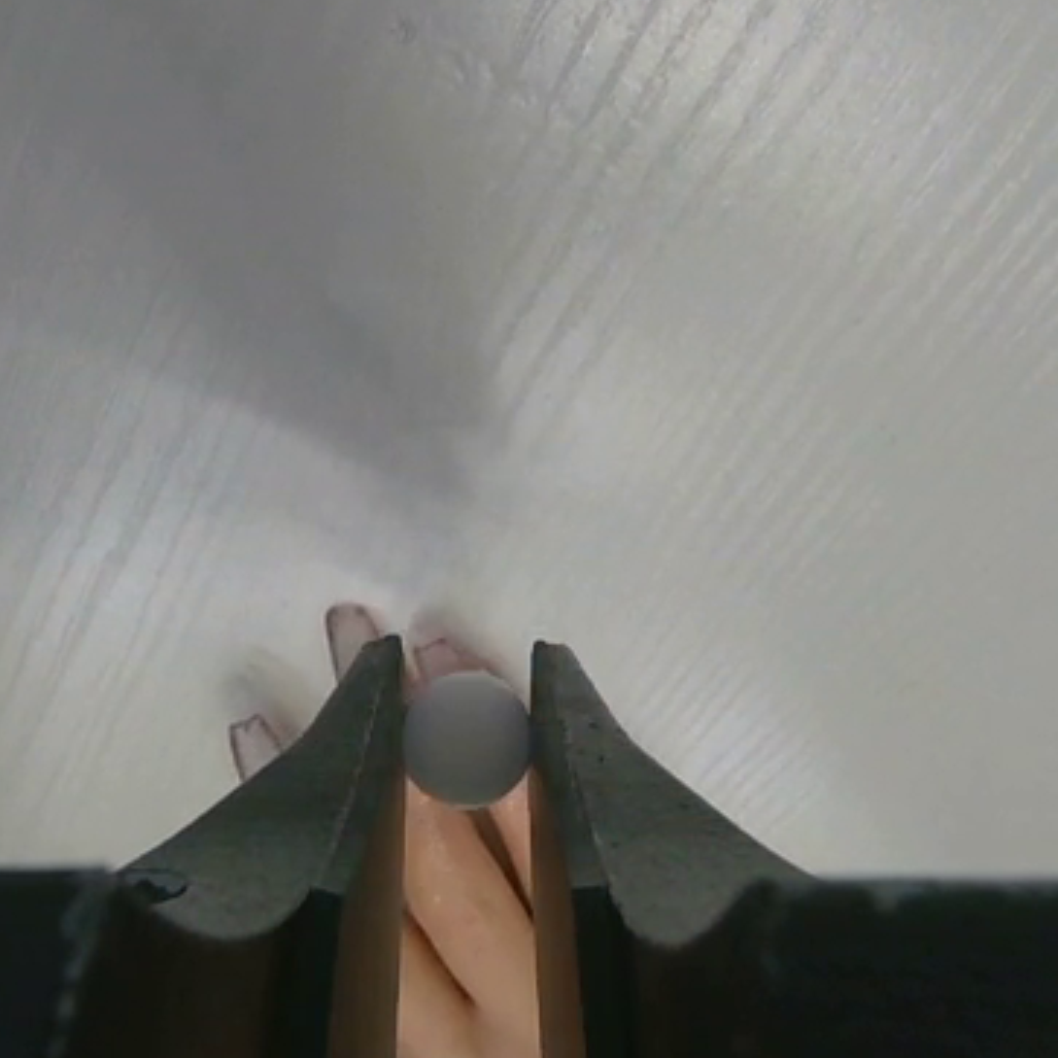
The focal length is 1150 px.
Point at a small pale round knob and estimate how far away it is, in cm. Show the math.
Pixel: (467, 724)
Edge pixels: (466, 671), (466, 808)
Size in the image = 808 - 671 = 137 px
True size ≈ 1.5 cm
Distance from the camera = focal length * true size / size in the image = 1150 * 1.5 / 137 = 12.6 cm
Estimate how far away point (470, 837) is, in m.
0.190
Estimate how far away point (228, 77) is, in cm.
12.5
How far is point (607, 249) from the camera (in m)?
0.143
